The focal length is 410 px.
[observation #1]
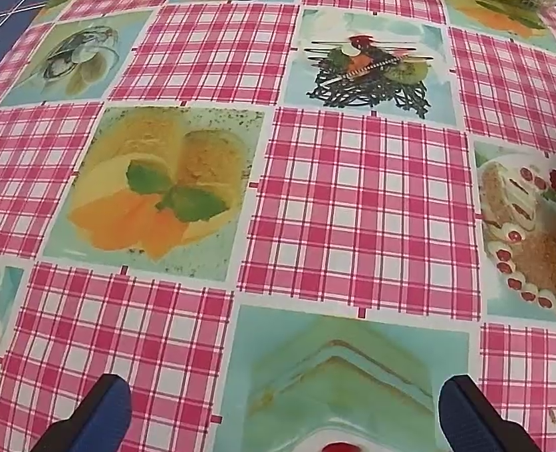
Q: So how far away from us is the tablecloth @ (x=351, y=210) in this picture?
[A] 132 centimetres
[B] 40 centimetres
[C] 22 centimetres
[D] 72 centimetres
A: [C]
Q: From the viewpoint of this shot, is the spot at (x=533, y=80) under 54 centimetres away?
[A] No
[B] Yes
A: [B]
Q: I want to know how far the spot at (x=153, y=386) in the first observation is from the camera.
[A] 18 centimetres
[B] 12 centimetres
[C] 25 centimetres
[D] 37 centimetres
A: [A]
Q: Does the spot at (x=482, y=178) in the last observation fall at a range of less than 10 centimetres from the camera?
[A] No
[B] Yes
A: [A]
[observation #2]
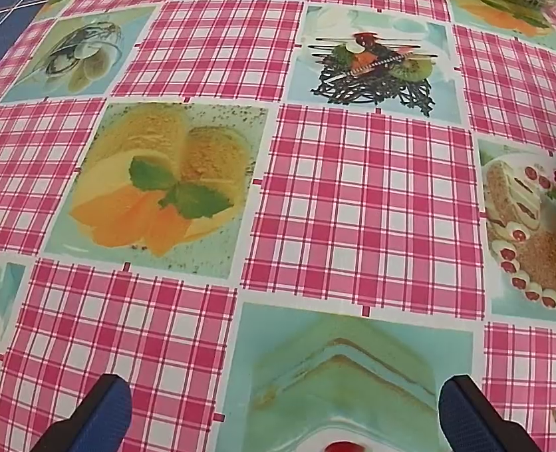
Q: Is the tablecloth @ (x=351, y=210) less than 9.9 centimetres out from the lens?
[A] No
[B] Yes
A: [A]
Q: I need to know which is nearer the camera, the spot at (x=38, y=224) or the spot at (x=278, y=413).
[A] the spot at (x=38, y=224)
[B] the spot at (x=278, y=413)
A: [B]
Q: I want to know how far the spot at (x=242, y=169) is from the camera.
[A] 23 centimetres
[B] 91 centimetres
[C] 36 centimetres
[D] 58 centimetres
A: [A]
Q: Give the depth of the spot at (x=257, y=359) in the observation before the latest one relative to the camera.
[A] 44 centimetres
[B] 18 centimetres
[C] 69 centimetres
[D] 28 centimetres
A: [B]
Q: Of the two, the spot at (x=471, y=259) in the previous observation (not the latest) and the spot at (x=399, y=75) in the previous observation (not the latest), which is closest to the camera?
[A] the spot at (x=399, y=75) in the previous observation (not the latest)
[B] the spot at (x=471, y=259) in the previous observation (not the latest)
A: [B]
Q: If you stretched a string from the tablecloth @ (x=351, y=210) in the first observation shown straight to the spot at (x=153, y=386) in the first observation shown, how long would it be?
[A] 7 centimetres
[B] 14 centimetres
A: [B]
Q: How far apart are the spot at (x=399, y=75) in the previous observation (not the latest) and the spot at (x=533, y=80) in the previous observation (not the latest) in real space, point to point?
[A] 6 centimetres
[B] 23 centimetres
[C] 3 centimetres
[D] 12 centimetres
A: [D]
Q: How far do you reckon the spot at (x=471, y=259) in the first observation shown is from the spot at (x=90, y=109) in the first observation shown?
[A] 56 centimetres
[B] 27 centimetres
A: [B]
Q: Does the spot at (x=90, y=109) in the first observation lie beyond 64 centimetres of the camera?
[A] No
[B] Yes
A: [A]
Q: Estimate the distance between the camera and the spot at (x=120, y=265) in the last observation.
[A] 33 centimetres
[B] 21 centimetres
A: [B]
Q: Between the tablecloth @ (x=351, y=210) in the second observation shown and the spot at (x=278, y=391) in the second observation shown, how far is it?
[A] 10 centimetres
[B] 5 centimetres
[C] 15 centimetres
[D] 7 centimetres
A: [A]
